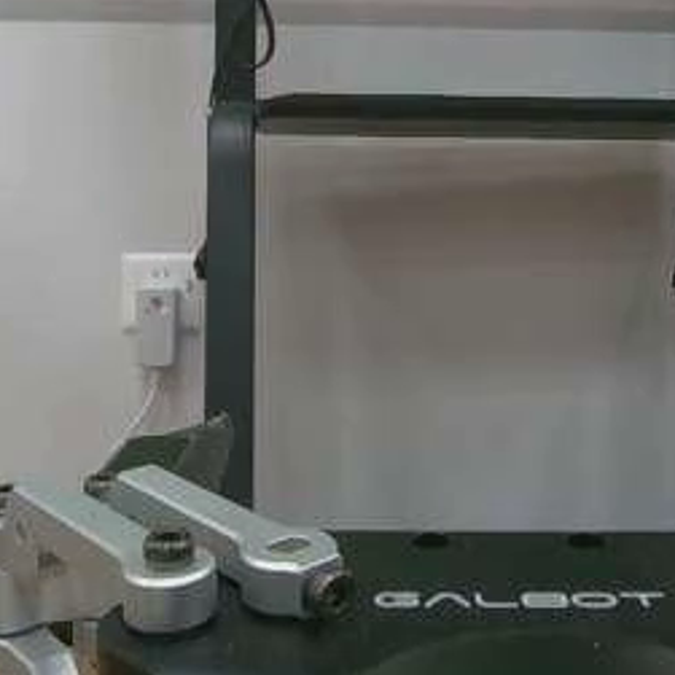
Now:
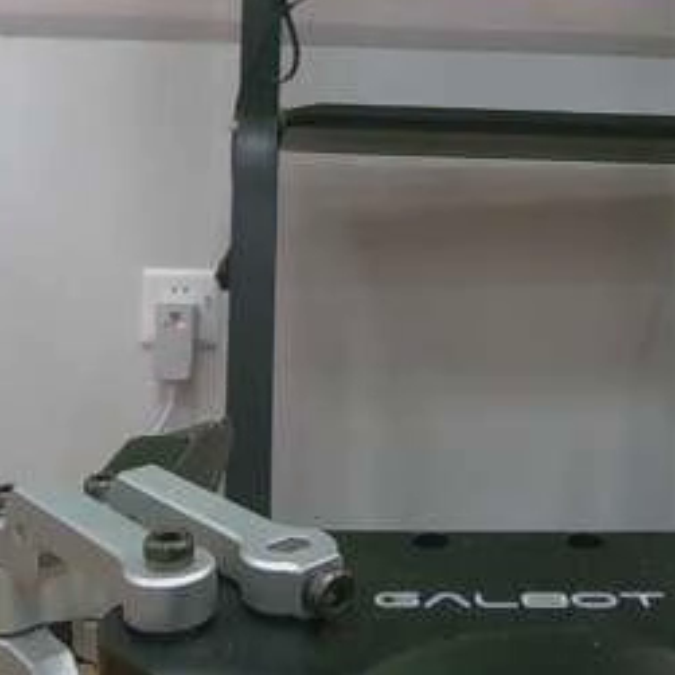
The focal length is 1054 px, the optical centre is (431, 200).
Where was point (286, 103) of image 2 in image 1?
[262, 92]
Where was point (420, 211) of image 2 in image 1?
[402, 191]
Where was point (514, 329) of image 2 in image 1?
[499, 309]
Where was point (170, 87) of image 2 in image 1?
[146, 69]
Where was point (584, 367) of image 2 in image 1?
[569, 345]
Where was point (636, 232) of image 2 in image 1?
[620, 210]
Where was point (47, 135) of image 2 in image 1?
[22, 121]
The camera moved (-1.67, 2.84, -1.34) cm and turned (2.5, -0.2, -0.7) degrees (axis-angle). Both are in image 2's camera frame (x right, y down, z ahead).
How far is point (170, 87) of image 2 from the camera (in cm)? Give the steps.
Match in image 1: (146, 69)
Lens distortion: small
With the camera's turn undone = (146, 69) rotated by (-2.5, 0.2, 0.7) degrees = (153, 112)
Disparity in y = 112 - 87 = 25 px
Pixels from centre = 112 - 200 = -88 px
Depth = (focal length * move down - pixels from centre * move ahead) / disparity = (1054 * 2.84 - (-88) * (-1.34)) / 25 = (2993.36 - 117.92) / 25 = 2875.44 / 25 = 115.0 cm
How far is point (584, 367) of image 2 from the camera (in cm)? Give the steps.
Match in image 1: (569, 345)
Lens distortion: small
With the camera's turn undone = (569, 345) rotated by (-2.5, 0.2, 0.7) degrees = (572, 394)
Disparity in y = 394 - 367 = 27 px
Pixels from centre = 394 - 200 = 194 px
Depth = (focal length * move down - pixels from centre * move ahead) / disparity = (1054 * 2.84 - 194 * (-1.34)) / 27 = (2993.36 - (-259.96)) / 27 = 3253.32 / 27 = 120.5 cm
